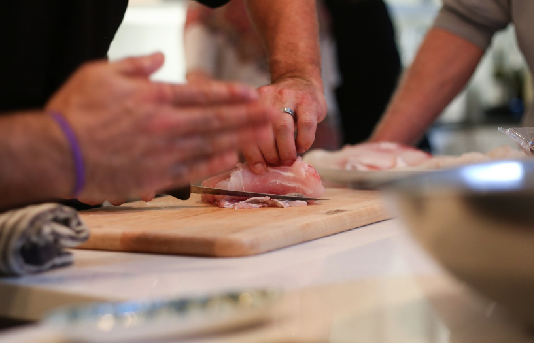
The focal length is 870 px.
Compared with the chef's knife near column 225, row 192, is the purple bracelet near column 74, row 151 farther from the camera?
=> No.
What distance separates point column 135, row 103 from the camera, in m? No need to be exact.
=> Close to 0.70 meters.
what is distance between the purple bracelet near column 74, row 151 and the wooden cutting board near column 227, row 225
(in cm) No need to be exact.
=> Looks like 22 centimeters.
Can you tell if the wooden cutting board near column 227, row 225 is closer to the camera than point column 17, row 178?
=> No.
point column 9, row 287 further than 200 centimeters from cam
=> No.
